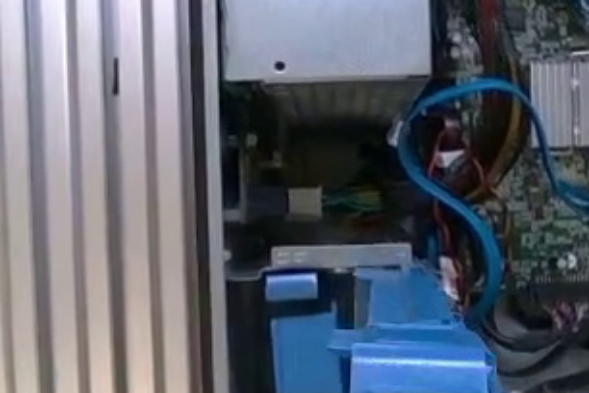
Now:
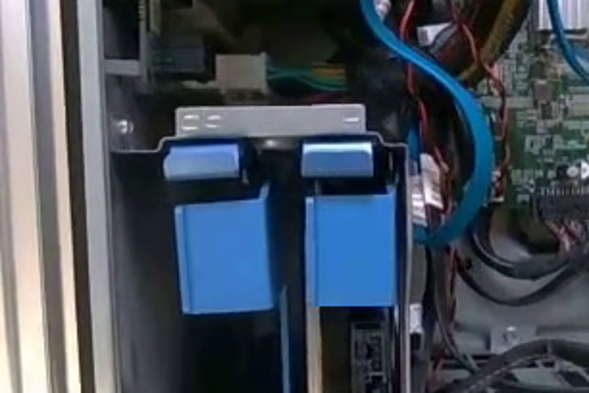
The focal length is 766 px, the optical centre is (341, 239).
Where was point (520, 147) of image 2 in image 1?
[518, 243]
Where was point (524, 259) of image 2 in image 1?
[523, 334]
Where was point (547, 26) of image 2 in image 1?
[538, 144]
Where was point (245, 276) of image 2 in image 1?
[321, 370]
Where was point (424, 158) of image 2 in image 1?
[443, 260]
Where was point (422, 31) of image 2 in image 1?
[440, 158]
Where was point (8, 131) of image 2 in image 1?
[85, 230]
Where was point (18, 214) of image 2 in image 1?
[93, 300]
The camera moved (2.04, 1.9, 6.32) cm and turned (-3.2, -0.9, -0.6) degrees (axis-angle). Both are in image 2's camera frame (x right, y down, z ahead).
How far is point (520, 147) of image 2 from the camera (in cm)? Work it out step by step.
Match in image 1: (518, 243)
Lens distortion: small
Without the rotation = (518, 243) rotated by (3.2, 0.9, 0.6) degrees = (531, 202)
Shift in y = 202 − 147 = 55 px
Pixels from centre = 202 − 239 = -37 px
Depth = (focal length × move down − pixels from centre × move ahead) ÷ shift = (766 × 1.9 − (-37) × 6.32) ÷ 55 = (1455.4 − (-233.84)) ÷ 55 = 1689.24 ÷ 55 = 30.7 cm
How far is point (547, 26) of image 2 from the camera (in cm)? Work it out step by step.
Match in image 1: (538, 144)
Lens distortion: small
Without the rotation = (538, 144) rotated by (3.2, 0.9, 0.6) degrees = (554, 102)
Shift in y = 102 − 26 = 76 px
Pixels from centre = 102 − 239 = -137 px
Depth = (focal length × move down − pixels from centre × move ahead) ÷ shift = (766 × 1.9 − (-137) × 6.32) ÷ 76 = (1455.4 − (-865.84)) ÷ 76 = 2321.24 ÷ 76 = 30.5 cm
